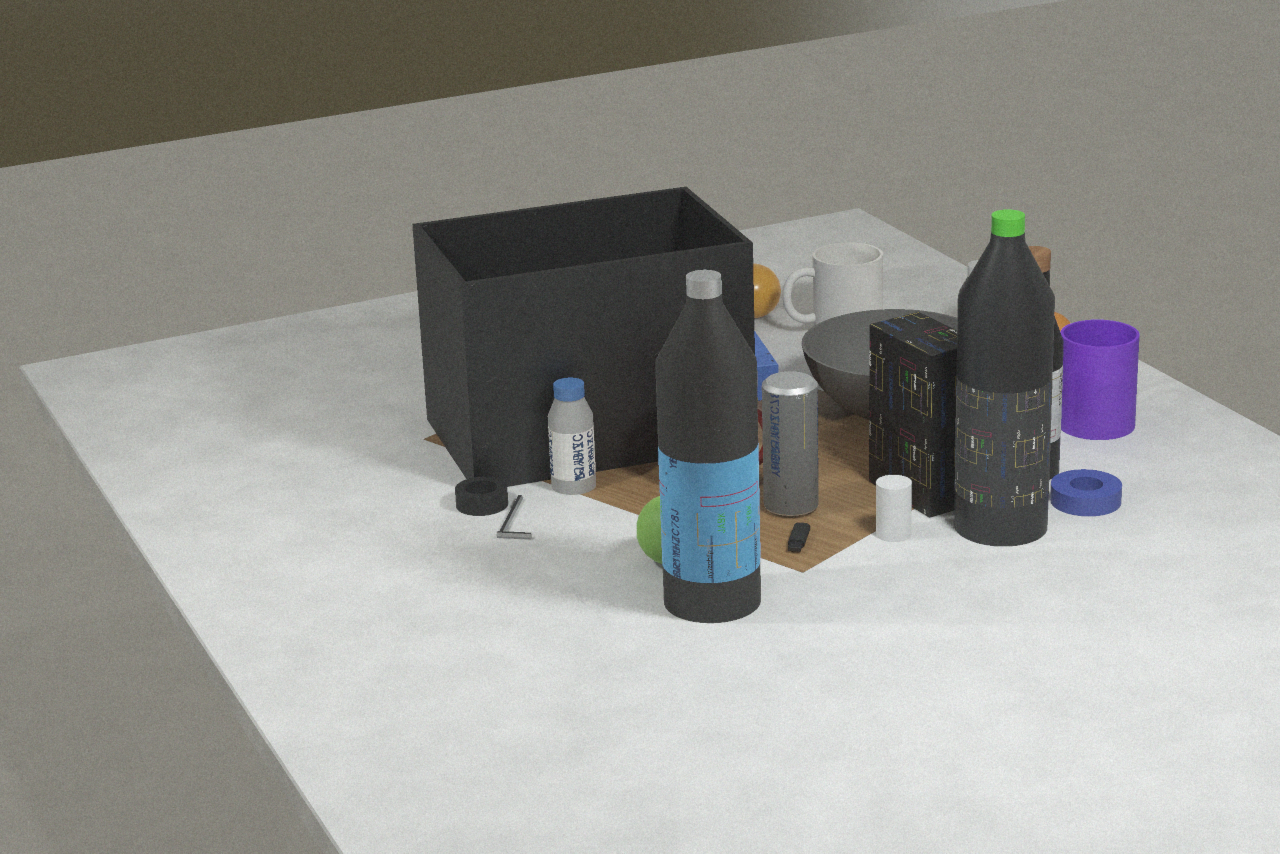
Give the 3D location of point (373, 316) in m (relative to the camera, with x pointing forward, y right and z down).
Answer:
(2.932, -0.316, -0.131)

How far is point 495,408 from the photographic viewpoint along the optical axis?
243.3 cm

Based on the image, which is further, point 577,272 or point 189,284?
point 189,284

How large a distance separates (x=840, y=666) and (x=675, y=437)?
0.792ft

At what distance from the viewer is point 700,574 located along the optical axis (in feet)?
7.117

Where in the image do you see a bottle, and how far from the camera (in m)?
[708, 461], 2.125 m

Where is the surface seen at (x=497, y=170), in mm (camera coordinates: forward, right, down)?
(6500, -375, -675)

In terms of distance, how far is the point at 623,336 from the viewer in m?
2.449

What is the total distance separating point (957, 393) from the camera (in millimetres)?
2288

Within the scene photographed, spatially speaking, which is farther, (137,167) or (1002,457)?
(137,167)

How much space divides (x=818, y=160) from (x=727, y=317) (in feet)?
14.526

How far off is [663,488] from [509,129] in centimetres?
477.9

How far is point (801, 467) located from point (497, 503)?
0.986ft

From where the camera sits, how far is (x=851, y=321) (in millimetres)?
2676

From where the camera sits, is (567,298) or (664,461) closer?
(664,461)

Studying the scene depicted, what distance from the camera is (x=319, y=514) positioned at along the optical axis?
2.426 metres

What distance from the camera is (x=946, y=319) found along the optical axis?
266.0 cm

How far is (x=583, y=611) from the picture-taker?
7.274 feet
